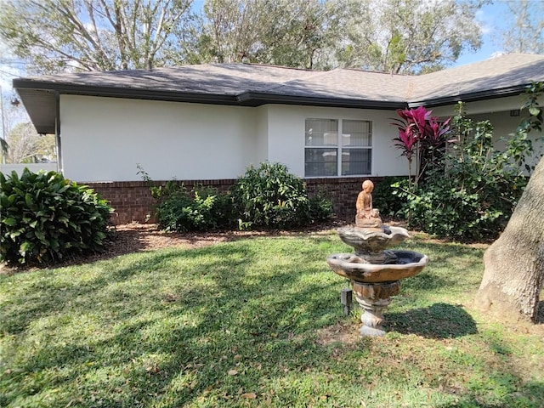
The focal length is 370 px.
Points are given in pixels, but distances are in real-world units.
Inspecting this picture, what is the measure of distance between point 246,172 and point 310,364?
19.1 ft

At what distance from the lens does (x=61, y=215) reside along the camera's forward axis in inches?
217

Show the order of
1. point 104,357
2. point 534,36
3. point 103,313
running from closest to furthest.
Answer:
point 104,357 → point 103,313 → point 534,36

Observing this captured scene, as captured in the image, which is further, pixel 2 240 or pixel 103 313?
pixel 2 240

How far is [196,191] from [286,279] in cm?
370

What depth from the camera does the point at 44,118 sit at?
11.4 metres

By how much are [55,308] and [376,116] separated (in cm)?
864

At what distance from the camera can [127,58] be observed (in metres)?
19.8

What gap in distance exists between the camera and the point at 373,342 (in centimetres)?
321

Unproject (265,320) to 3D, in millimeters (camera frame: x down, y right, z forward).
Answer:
(1172, -64, 3686)

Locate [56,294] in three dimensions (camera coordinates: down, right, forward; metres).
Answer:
(1.07, -2.56, 4.36)

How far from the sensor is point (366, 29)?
2542 centimetres

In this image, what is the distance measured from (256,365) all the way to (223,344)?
0.44 metres

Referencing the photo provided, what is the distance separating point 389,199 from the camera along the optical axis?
9672mm

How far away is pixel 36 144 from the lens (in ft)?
133

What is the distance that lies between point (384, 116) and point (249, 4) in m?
14.0

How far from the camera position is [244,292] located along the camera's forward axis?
4414 millimetres

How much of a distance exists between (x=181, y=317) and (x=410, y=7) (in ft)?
89.0

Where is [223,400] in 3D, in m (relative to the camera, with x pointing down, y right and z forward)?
(1.35, -0.33, 2.51)

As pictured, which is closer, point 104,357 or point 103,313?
point 104,357

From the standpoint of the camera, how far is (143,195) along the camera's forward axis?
8.41m

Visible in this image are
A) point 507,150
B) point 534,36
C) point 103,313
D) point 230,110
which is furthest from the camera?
point 534,36

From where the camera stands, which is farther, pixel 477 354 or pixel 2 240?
pixel 2 240
